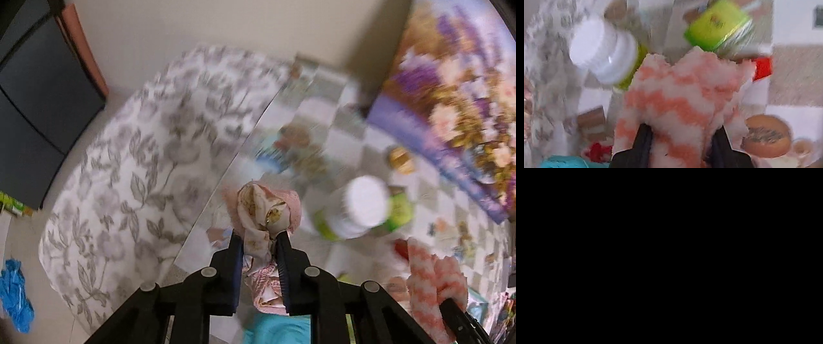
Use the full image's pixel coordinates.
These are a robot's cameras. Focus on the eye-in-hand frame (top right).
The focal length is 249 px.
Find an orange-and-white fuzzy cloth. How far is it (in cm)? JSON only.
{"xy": [678, 103], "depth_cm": 10.9}
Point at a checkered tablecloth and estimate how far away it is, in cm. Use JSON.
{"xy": [803, 0], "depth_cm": 23.1}
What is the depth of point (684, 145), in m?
0.100
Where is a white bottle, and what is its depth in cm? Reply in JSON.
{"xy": [608, 54], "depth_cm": 22.1}
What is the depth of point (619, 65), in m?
0.232
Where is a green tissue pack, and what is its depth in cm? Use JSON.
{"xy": [718, 25], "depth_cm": 24.8}
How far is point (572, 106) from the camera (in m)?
0.356
